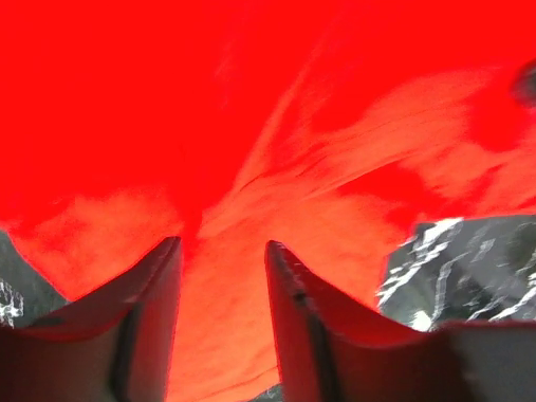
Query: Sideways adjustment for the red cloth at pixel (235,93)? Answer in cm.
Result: Right: 0.4 cm
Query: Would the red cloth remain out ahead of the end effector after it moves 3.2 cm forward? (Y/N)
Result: Y
